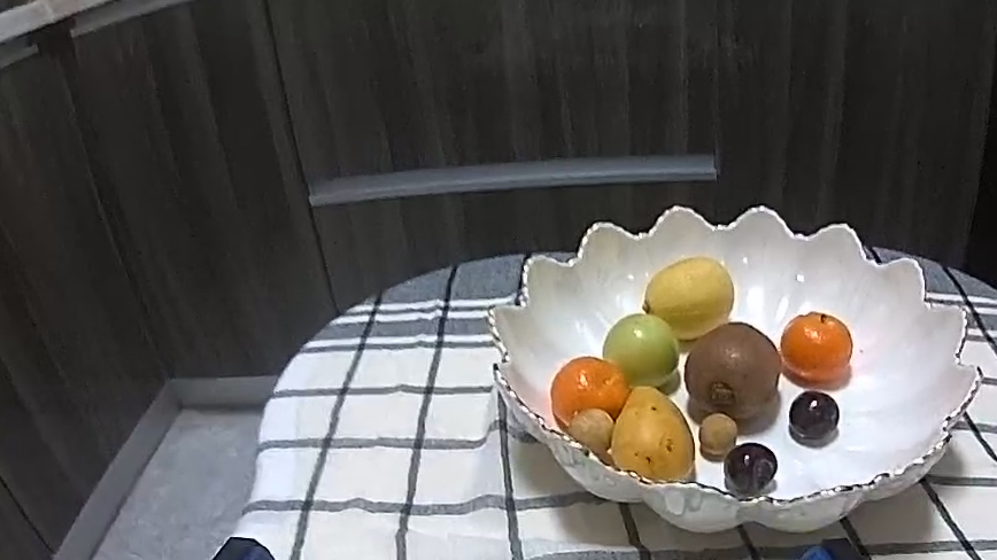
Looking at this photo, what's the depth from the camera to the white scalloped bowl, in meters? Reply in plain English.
The depth is 0.385 metres.
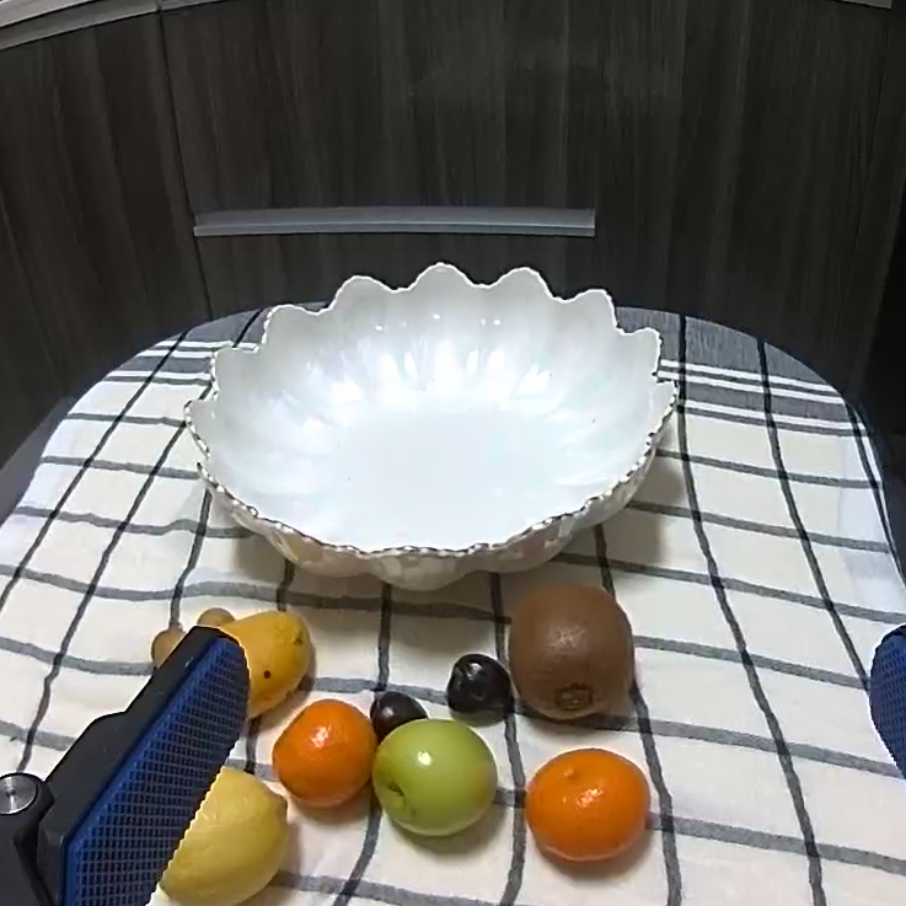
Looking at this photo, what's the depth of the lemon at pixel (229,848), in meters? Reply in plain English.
The depth is 0.218 metres.
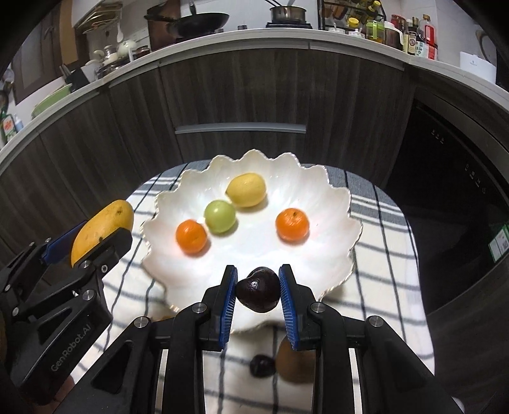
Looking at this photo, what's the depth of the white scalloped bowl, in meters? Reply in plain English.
The depth is 0.240 metres.
